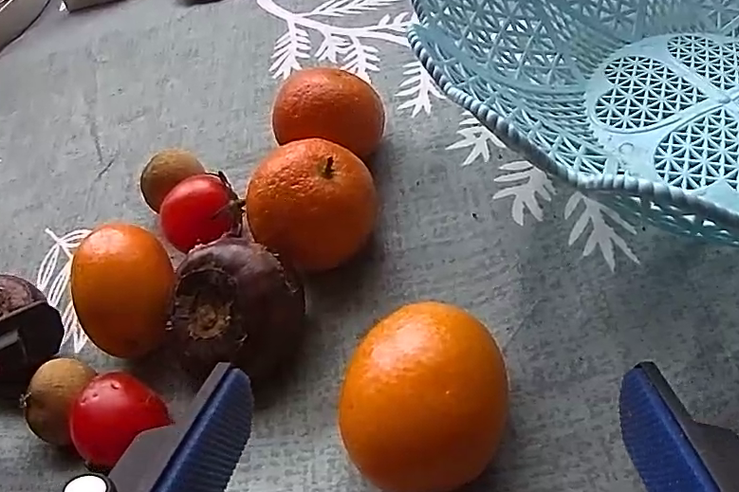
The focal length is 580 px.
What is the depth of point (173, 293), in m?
0.15
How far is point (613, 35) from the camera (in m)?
0.23
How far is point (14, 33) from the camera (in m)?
0.42
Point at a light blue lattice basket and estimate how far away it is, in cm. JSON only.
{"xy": [734, 67], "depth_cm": 20.7}
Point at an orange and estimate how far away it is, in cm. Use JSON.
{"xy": [424, 384], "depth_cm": 11.5}
